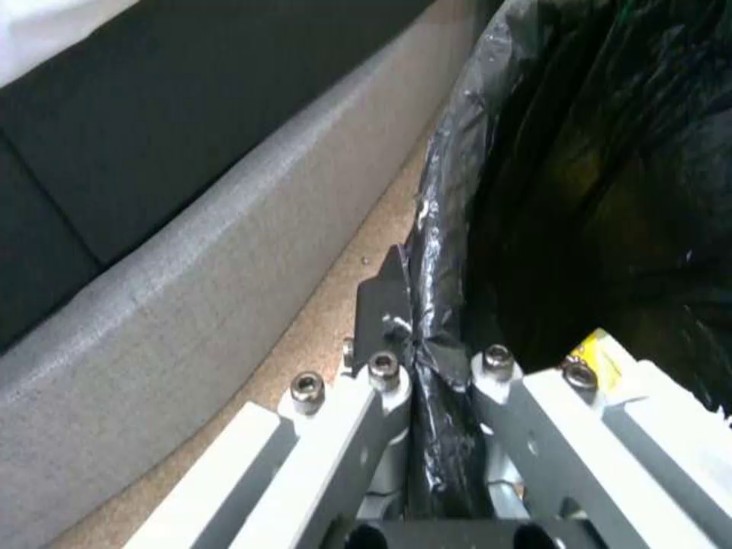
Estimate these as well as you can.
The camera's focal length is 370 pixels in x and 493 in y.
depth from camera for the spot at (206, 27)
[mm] 290
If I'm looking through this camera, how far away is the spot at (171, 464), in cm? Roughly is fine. 43
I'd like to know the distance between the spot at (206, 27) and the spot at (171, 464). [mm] 354
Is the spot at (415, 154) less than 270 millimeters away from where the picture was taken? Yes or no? no
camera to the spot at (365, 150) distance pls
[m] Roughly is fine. 0.49
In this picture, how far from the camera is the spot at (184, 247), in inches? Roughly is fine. 13
